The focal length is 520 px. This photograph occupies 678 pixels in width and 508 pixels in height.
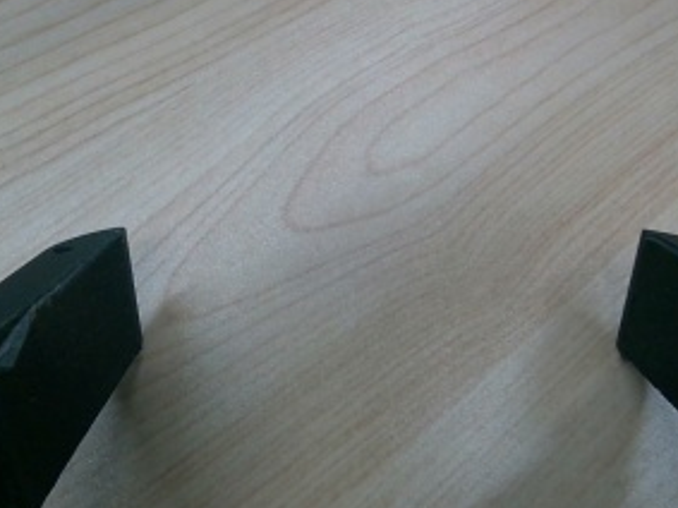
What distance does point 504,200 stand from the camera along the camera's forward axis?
4.68 inches

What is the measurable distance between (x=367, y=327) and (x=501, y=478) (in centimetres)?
3.7

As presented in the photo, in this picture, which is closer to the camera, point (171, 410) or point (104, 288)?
point (104, 288)

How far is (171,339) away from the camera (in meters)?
0.105

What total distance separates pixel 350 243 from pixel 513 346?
0.040 m

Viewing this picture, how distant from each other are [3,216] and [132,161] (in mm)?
31

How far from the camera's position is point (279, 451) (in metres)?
0.096

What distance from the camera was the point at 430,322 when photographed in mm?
106

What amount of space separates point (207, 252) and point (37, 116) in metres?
0.060

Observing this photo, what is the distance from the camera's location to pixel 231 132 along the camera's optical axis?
12.7cm

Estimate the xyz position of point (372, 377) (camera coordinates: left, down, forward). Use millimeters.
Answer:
(-7, 24, 102)

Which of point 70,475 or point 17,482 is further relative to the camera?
point 70,475

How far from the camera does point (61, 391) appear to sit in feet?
0.224

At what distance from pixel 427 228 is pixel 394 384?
35mm

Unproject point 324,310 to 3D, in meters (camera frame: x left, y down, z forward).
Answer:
(0.003, 0.012, 0.107)

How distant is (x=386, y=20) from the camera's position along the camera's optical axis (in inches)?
5.63

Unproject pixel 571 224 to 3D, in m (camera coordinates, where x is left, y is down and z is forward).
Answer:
(-0.052, -0.007, 0.116)

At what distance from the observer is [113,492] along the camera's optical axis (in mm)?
93

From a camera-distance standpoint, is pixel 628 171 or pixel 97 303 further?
pixel 628 171

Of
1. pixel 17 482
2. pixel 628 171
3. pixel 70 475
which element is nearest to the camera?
pixel 17 482

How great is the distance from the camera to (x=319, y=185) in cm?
12.0

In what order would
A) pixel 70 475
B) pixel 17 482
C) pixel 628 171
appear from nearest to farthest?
pixel 17 482 → pixel 70 475 → pixel 628 171
